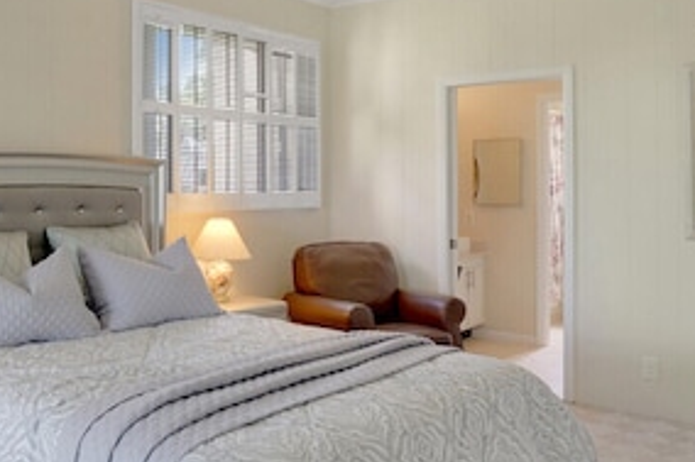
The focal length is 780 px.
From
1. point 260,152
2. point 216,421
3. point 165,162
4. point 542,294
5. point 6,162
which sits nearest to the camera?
point 216,421

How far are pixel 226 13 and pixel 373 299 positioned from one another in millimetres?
1988

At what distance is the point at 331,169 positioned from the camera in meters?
5.66

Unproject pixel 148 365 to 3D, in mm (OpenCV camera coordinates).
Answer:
(-653, 440, 2489)

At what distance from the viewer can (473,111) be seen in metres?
7.00

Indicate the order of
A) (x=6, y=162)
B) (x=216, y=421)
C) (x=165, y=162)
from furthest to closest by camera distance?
(x=165, y=162) → (x=6, y=162) → (x=216, y=421)

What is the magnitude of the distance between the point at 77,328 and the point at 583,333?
3138mm

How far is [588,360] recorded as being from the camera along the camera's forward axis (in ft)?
16.1

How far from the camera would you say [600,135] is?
4832 mm

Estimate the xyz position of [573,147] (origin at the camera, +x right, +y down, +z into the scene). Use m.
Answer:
(1.26, -0.49, 4.89)

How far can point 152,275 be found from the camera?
3.22 m

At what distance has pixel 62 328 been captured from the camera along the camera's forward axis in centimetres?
278

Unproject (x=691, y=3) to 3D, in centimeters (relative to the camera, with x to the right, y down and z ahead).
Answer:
(174, -120, 454)

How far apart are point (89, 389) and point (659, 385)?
351 cm

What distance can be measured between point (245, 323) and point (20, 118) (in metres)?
1.45

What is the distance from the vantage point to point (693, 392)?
4.66 meters

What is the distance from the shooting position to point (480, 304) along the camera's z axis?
23.0ft

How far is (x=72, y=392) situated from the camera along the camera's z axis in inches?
84.7

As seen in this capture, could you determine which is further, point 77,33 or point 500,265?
point 500,265

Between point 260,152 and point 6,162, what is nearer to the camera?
point 6,162

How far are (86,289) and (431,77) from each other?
295cm

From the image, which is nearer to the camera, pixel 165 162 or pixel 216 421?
pixel 216 421

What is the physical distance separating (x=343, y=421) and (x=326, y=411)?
0.24 ft
